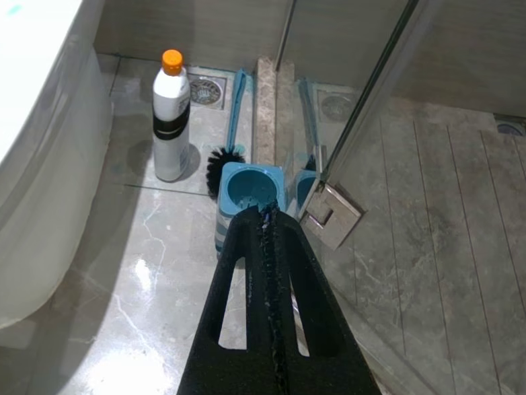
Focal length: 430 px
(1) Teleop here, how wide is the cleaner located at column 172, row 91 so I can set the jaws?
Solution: 6.2 cm
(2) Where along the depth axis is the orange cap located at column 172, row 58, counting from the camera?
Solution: 67.0 cm
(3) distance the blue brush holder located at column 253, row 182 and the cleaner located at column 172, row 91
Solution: 19.6 cm
